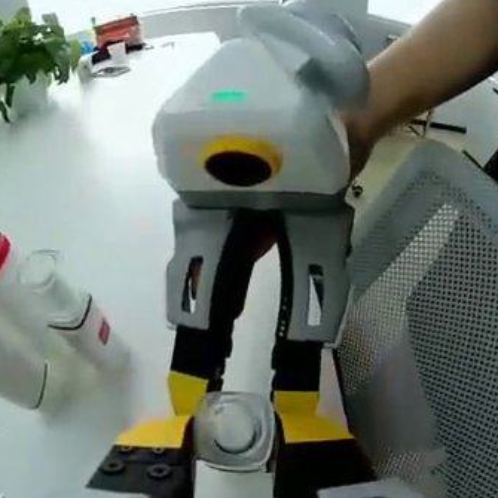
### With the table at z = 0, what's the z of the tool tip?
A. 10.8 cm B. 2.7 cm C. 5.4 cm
A

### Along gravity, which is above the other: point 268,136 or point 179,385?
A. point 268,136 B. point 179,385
A

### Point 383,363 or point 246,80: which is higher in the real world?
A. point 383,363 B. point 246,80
B

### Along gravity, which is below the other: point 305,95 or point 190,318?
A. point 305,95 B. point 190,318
B

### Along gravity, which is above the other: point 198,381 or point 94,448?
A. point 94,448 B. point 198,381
B

